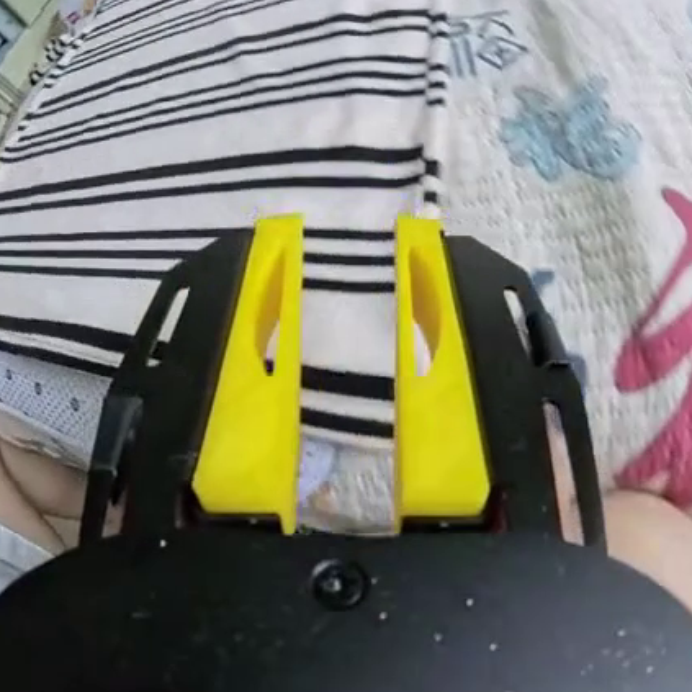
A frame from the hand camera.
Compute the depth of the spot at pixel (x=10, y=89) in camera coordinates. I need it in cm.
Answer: 196.8 centimeters
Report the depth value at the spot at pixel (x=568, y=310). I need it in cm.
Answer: 29.1 centimeters
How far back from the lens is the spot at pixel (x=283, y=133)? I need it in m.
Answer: 0.394 meters
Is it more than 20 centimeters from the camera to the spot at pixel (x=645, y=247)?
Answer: yep
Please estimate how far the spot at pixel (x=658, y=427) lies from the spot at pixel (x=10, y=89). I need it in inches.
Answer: 123.4 inches
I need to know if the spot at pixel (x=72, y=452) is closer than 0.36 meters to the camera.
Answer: nope
